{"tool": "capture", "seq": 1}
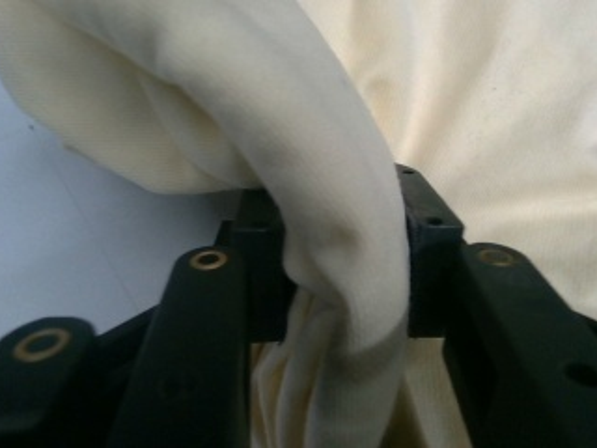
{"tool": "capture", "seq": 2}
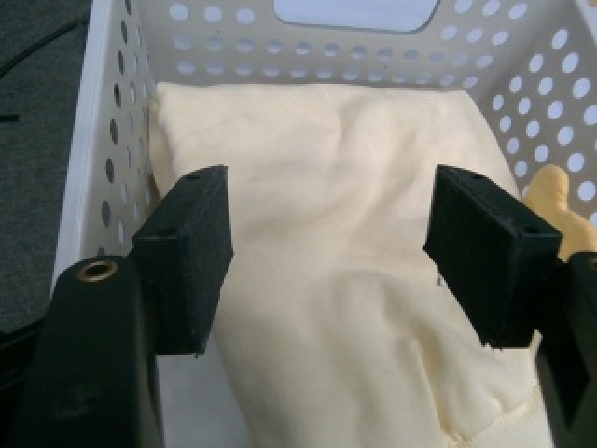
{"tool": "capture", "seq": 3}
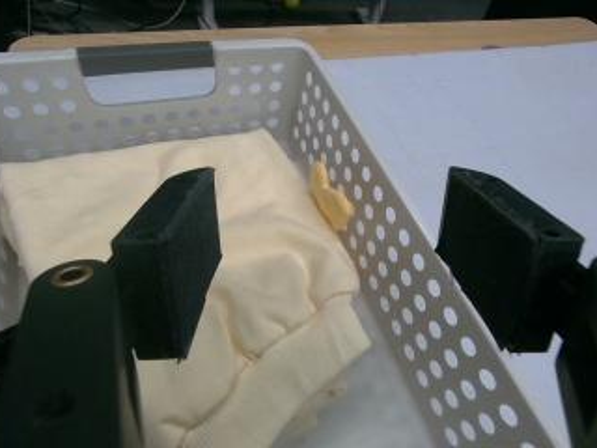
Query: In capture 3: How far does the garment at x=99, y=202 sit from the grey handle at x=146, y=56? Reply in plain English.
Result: The grey handle at x=146, y=56 and the garment at x=99, y=202 sit about 9cm from each other.
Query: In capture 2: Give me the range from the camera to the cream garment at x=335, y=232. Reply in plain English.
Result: The photo places the cream garment at x=335, y=232 at a depth of 16cm.
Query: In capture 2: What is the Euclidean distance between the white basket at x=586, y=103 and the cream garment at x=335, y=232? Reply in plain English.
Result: The distance separating the white basket at x=586, y=103 and the cream garment at x=335, y=232 is roughly 13cm.
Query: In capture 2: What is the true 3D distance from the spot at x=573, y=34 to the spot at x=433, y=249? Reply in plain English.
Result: Between the spot at x=573, y=34 and the spot at x=433, y=249, the distance is 15cm.
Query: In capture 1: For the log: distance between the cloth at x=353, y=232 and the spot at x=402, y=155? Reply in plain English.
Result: The actual distance between the cloth at x=353, y=232 and the spot at x=402, y=155 is close to 5cm.
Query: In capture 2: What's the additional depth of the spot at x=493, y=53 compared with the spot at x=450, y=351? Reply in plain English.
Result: How much farther the spot at x=493, y=53 is than the spot at x=450, y=351 from the camera: 8cm.
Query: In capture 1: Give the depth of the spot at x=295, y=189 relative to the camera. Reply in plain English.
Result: The photo places the spot at x=295, y=189 at a depth of 7cm.
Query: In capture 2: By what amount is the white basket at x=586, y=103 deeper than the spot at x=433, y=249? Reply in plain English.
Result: Subtracting the depth of the spot at x=433, y=249 from that of the white basket at x=586, y=103 gives 6cm.
